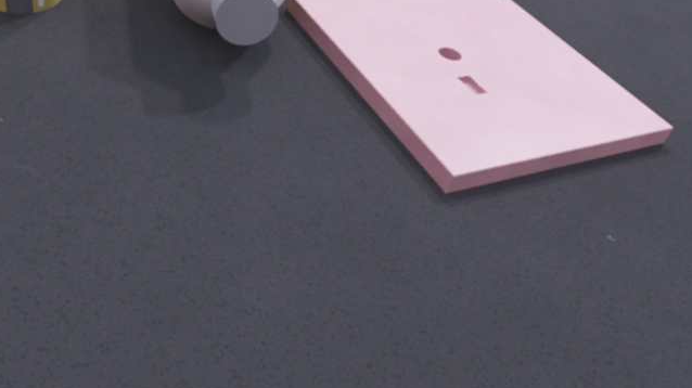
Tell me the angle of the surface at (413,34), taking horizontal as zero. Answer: 0°
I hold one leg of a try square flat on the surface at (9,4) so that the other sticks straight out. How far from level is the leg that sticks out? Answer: 5°
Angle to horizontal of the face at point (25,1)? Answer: 85°
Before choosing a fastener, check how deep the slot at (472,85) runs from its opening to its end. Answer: 0.003 m
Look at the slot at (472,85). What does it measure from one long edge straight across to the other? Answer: 0.008 m
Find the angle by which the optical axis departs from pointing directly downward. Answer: 49°
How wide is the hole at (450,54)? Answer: 0.013 m
